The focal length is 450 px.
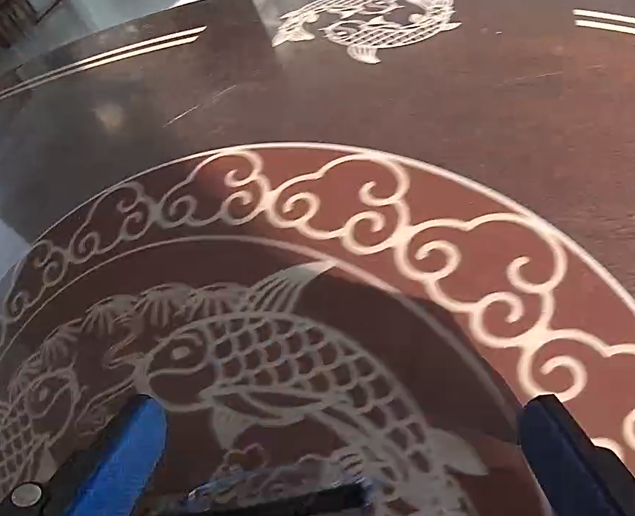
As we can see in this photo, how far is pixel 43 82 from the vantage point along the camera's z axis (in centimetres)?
41.9

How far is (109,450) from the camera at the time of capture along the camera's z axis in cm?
8.3

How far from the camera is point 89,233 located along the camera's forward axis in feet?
0.755

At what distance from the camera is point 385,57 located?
0.766ft

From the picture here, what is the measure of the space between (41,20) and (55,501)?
15.311 ft

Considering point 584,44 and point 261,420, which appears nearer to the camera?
point 261,420

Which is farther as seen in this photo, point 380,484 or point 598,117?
point 598,117

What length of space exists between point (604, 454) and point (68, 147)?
354mm

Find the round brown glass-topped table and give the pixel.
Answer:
(622,138)

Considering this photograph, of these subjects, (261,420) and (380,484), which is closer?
(380,484)

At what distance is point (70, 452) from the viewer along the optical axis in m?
0.160

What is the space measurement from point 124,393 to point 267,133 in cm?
14.2

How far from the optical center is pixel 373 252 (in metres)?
0.168

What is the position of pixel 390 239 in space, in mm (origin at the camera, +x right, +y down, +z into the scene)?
(28, -7, 169)

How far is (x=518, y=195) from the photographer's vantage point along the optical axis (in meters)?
0.162

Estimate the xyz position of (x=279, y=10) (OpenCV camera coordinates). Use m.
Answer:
(-0.031, -0.189, 0.307)

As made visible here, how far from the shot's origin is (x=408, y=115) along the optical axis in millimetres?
202

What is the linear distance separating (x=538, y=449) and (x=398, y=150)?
137mm

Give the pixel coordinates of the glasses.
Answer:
[257, 514]
